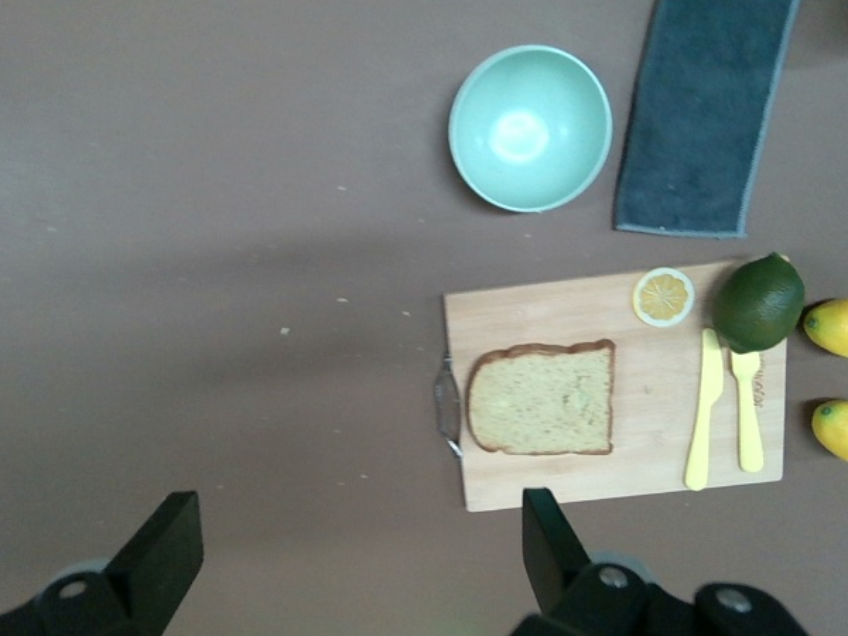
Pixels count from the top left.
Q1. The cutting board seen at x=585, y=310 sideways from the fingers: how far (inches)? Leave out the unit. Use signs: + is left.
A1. -7.6

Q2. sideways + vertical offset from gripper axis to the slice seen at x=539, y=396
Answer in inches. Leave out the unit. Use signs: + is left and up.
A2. (-6.1, -3.2)

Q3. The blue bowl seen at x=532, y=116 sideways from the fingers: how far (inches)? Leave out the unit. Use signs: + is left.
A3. -5.2

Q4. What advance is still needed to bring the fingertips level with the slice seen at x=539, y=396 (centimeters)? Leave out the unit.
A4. 37.3

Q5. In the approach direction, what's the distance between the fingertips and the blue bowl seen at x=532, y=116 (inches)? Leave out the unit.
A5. 13.6

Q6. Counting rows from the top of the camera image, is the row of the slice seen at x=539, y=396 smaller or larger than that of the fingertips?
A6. smaller

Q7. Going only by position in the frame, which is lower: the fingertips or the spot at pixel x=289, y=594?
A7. the spot at pixel x=289, y=594

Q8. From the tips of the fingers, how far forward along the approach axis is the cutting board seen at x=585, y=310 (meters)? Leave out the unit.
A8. 0.364

